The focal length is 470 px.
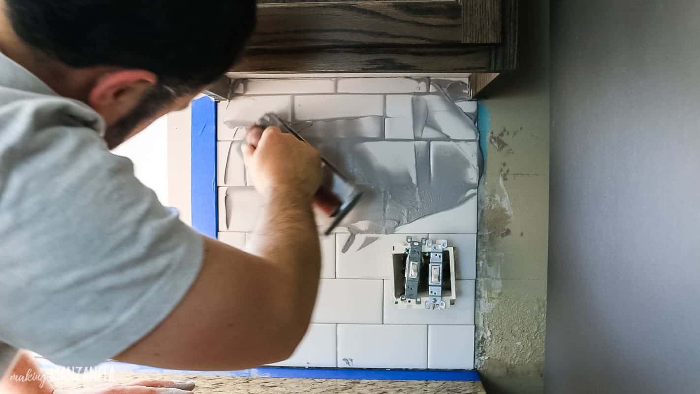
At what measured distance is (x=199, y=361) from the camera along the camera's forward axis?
13.9 inches

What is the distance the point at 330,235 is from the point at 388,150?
9.3 inches

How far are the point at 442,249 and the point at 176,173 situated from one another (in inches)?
26.1

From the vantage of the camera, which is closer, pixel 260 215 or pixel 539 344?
pixel 260 215

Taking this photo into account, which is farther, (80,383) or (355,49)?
(80,383)

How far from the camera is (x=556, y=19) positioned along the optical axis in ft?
2.90

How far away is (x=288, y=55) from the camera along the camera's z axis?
0.66 metres

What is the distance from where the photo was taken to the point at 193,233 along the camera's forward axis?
358 millimetres

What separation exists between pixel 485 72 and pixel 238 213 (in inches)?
26.9

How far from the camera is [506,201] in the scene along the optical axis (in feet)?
3.49

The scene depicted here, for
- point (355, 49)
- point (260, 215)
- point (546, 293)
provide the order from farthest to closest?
point (546, 293)
point (355, 49)
point (260, 215)

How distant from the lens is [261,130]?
0.82 meters

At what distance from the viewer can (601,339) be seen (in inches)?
27.4

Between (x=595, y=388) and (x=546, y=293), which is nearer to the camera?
(x=595, y=388)

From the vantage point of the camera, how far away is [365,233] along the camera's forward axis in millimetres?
1092

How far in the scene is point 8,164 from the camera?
0.29 m

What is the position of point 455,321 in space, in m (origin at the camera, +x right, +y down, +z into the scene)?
(0.25, 0.29, 1.09)

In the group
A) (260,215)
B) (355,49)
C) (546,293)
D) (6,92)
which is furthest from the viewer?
(546,293)

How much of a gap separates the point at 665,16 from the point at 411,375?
863 millimetres

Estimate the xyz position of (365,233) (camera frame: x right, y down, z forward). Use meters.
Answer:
(0.04, 0.08, 1.09)

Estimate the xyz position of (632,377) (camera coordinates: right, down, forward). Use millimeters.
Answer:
(368, 234, 607)

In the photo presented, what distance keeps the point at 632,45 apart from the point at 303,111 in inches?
26.8

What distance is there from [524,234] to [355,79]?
1.72ft
